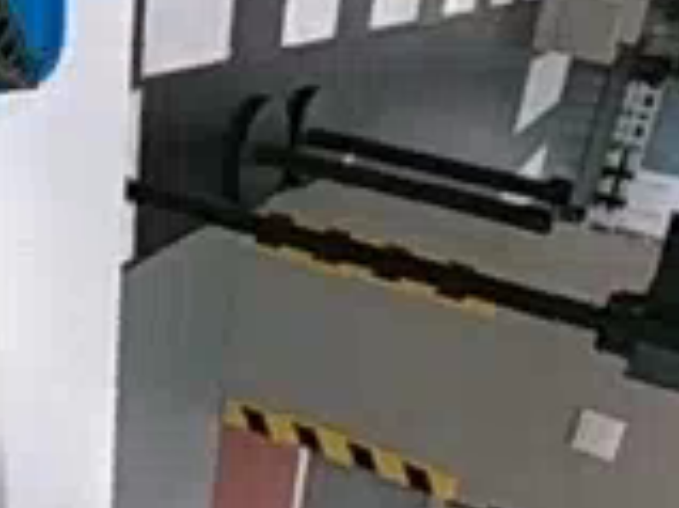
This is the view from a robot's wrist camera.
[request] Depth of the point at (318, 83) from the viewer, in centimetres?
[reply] Maybe 309.4 cm.
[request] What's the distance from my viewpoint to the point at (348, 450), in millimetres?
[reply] Approximately 2837 mm.
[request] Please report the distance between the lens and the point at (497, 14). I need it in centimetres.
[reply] I'd estimate 527.4 cm.
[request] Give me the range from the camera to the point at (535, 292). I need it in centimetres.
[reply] Depth: 173.1 cm.
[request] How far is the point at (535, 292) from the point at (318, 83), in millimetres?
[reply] approx 1562 mm
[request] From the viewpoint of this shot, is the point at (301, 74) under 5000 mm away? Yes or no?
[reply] yes
